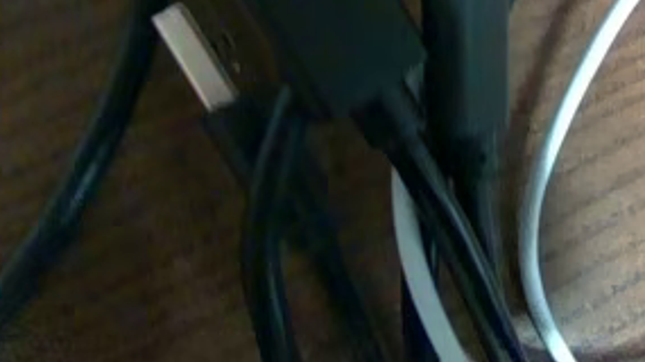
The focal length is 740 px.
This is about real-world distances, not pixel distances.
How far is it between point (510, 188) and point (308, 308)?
0.116 feet

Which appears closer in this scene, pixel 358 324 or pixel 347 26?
pixel 347 26

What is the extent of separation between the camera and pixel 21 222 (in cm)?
10.3

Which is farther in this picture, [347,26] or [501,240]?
[501,240]

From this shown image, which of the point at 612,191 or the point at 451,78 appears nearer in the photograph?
the point at 451,78

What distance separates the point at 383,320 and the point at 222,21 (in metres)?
0.049

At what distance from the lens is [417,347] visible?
0.106 meters

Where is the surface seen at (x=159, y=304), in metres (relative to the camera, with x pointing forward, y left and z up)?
(0.106, 0.022, -0.017)

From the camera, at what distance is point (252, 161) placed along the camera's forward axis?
0.095 m

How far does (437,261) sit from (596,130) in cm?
3.4

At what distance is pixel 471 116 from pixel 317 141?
0.97 inches

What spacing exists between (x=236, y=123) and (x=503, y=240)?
0.149ft

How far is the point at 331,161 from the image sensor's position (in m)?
0.107

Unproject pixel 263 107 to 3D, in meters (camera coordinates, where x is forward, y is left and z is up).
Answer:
(0.097, 0.007, 0.009)

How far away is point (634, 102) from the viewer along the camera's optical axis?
0.372 feet

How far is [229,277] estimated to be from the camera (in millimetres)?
107

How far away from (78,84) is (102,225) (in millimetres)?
19

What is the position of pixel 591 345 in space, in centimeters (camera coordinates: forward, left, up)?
(11.6, -4.4, -2.7)

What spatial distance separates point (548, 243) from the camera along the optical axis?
11.4cm

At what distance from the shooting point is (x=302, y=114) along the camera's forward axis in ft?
0.294

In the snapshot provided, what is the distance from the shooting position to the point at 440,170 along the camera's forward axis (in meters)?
0.096
